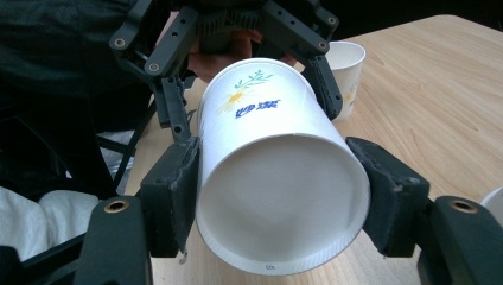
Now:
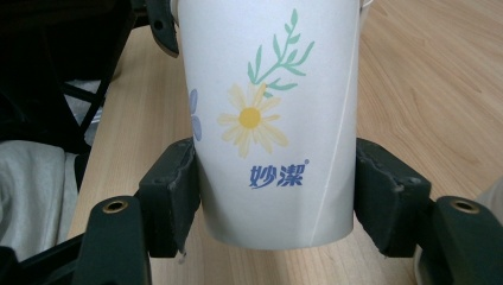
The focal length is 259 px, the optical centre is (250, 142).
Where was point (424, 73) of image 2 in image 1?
[421, 114]
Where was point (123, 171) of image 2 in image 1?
hidden
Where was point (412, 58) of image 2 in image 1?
[409, 102]
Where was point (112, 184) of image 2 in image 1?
hidden
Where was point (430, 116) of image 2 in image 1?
[430, 155]
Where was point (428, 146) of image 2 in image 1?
[430, 183]
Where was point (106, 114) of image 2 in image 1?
[136, 165]
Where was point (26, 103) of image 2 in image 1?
[68, 158]
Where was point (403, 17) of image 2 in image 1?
[399, 65]
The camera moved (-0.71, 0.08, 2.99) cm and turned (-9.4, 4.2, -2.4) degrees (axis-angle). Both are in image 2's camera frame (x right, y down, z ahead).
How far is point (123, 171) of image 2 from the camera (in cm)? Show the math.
In image 1: hidden, so can't triangulate
Estimated depth ≈ 25.4 cm
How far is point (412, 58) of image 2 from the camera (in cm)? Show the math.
In image 1: (409, 102)
Lens distortion: small
Corrected for the turn = (409, 102) rotated by (9.4, -4.2, 2.4) degrees = (392, 66)
Parallax in x = 392 − 412 = -20 px
Pixels from centre = 392 − 250 = 142 px
Depth = (focal length × move right − pixels from centre × move ahead) ÷ parallax = (259 × (-0.71) − 142 × 2.99) ÷ (-20) = (-183.89 − 424.58) ÷ (-20) = -608.47 ÷ (-20) = 30.4 cm
